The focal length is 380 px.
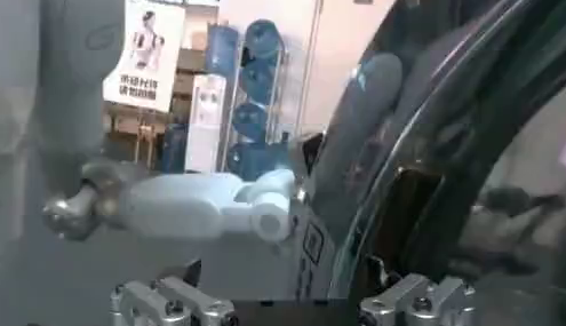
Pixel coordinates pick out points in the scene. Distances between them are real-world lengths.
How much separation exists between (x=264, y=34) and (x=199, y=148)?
1079 millimetres

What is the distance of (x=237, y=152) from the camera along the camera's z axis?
9.936 feet

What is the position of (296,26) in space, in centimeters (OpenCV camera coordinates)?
(11.9, -120.2, 340.4)

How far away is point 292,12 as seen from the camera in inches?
133.93

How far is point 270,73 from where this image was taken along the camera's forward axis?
3106 mm

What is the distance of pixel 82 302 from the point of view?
1.209 metres

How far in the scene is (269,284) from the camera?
1.572m

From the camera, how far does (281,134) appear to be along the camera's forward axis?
335.2cm

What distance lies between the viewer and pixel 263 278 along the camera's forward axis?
161.7cm

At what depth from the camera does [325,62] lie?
3383mm

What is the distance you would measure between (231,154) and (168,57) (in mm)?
1036

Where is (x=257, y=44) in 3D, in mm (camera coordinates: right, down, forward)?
(-203, -947, 3057)

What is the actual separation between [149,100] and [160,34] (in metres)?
0.562

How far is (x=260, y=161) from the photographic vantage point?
2903 mm

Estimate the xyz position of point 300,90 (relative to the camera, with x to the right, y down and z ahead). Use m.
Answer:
(0.151, -0.642, 3.434)
